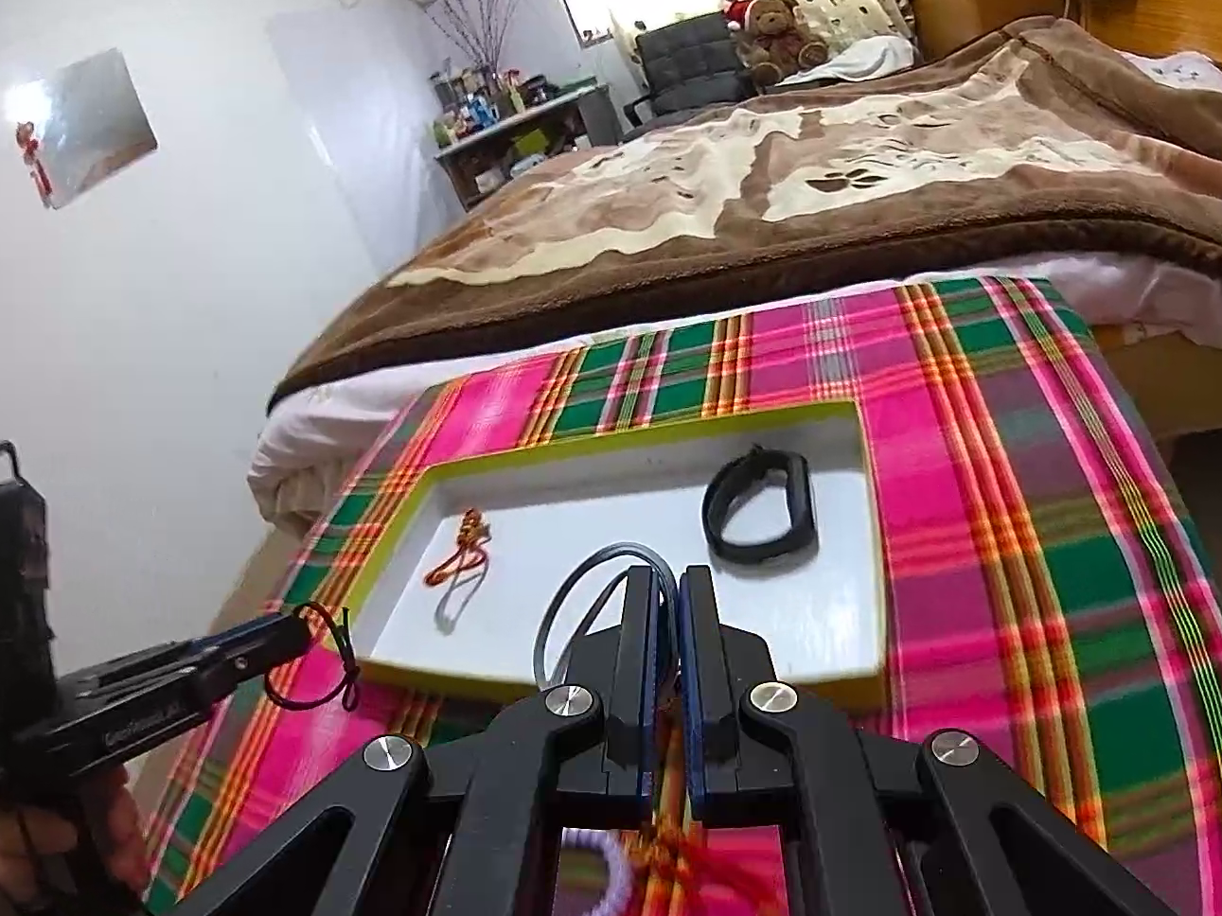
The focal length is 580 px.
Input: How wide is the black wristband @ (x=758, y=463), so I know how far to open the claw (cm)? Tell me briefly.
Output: The real width of the black wristband @ (x=758, y=463) is roughly 5.4 cm.
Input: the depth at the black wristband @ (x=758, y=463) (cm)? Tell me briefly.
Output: Relative to the camera, the black wristband @ (x=758, y=463) sits at a depth of 29.7 cm.
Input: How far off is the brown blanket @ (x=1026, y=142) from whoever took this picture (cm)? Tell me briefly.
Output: From the viewpoint of this photo, the brown blanket @ (x=1026, y=142) is 76.8 cm away.
